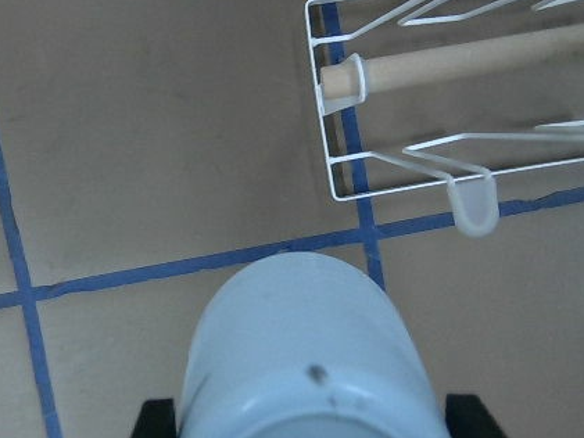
| depth order the surface at (x=239, y=54) vs the surface at (x=404, y=422) - farther | surface at (x=239, y=54) |
| the surface at (x=239, y=54) distance from the surface at (x=404, y=422) (millimeters) | 328 |
| camera depth of the surface at (x=50, y=218) (millimeters) | 433 |
| d(the surface at (x=237, y=150), the surface at (x=513, y=225)) (millimeters) | 193 |
| camera-to-surface at (x=237, y=150) distance (millimeters) | 432 |
| distance from camera to the surface at (x=513, y=225) (millimeters) | 443 |
